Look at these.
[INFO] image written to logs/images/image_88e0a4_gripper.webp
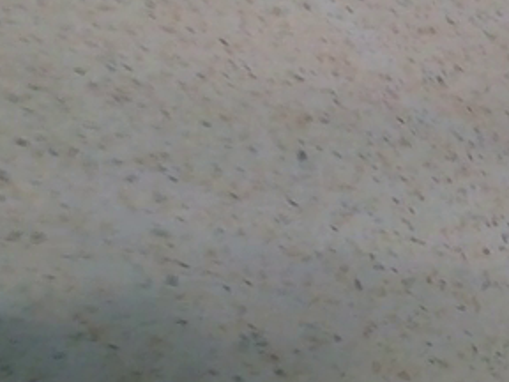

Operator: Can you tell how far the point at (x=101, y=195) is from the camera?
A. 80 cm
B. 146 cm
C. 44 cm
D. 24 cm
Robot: D.
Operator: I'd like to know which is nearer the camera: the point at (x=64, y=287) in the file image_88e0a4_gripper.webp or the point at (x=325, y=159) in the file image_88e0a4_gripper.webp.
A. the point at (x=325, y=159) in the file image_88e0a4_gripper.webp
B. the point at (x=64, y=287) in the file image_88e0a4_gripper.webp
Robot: B.
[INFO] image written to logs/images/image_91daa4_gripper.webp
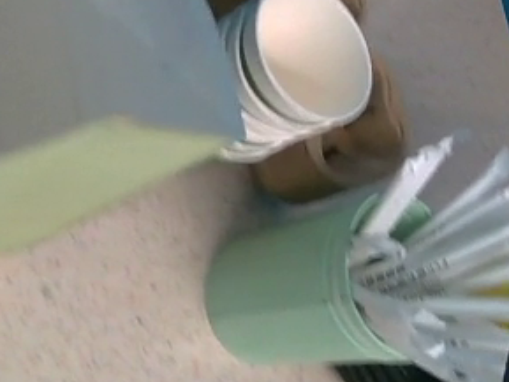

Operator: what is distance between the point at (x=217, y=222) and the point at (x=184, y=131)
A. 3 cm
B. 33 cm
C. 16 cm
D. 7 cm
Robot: B.
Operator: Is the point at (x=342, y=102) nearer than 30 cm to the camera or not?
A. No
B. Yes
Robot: A.
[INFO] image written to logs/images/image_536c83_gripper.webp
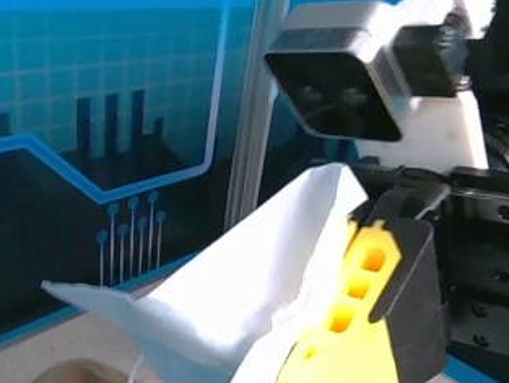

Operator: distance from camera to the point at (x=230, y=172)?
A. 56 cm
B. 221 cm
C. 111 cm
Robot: C.
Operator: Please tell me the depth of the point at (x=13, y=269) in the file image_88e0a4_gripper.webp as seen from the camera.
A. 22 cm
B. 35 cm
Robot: A.
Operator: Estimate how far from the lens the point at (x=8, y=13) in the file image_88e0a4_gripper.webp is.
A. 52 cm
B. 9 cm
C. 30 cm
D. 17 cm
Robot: C.
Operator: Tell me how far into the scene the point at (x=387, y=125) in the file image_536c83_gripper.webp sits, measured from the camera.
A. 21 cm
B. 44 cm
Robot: A.
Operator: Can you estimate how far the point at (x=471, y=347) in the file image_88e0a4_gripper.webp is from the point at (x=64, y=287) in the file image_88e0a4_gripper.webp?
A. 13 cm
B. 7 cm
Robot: A.
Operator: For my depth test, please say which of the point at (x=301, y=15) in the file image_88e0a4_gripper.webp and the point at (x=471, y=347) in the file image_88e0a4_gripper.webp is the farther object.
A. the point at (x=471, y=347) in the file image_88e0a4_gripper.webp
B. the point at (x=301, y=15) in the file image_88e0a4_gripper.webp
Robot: B.
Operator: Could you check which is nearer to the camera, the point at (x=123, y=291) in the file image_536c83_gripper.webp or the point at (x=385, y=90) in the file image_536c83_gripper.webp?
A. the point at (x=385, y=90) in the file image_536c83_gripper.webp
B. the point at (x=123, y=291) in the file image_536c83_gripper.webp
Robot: A.
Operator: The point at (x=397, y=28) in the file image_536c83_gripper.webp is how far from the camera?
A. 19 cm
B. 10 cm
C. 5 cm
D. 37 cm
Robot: A.
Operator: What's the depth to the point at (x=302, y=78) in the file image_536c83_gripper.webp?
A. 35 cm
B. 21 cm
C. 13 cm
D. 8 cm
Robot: B.
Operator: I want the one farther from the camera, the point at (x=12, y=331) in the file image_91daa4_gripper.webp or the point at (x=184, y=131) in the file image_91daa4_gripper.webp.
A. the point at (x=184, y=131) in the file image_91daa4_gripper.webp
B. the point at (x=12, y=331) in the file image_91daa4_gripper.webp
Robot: B.
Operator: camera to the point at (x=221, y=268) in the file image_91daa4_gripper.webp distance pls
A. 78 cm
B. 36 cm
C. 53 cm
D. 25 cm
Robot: C.
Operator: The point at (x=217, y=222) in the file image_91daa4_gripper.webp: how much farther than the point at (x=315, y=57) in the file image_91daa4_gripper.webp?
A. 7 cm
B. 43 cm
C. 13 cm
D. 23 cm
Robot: C.
